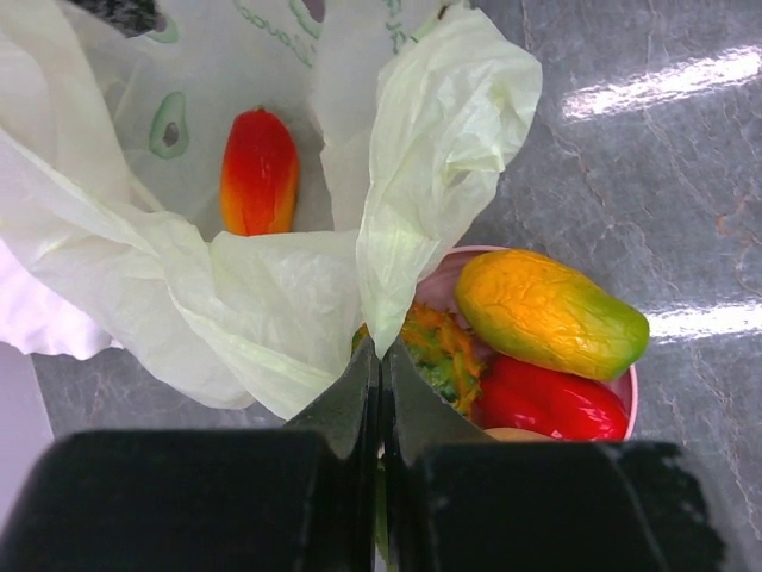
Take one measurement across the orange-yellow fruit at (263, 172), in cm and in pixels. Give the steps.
Physical size ≈ 5.5 cm
Edges: (222, 172), (298, 172)
Apparent size = 298 − 222 = 76 px
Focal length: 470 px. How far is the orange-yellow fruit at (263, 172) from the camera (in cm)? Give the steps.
Distance = focal length × physical size ÷ apparent size = 470 × 5.5 ÷ 76 = 34.0 cm
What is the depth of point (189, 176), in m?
0.40
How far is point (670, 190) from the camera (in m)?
0.29
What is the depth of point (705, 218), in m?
0.29
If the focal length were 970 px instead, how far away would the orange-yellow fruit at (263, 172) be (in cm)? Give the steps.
Distance = focal length × physical size ÷ apparent size = 970 × 5.5 ÷ 76 = 70.2 cm
